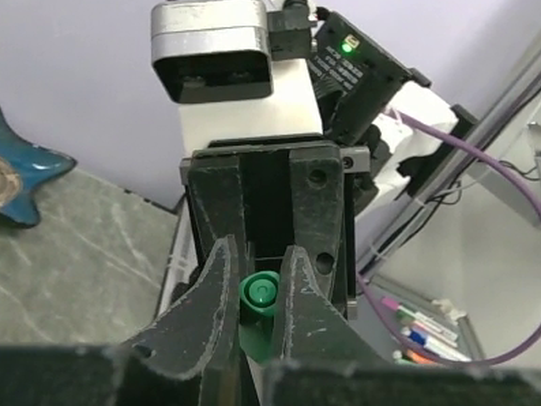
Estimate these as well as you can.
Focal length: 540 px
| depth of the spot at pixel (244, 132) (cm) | 22 |
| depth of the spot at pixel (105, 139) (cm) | 75 |
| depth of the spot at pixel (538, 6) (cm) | 68 |
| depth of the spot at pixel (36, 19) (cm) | 66 |
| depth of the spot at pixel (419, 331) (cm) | 83 |
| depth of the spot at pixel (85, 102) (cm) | 72 |
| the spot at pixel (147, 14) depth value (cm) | 66 |
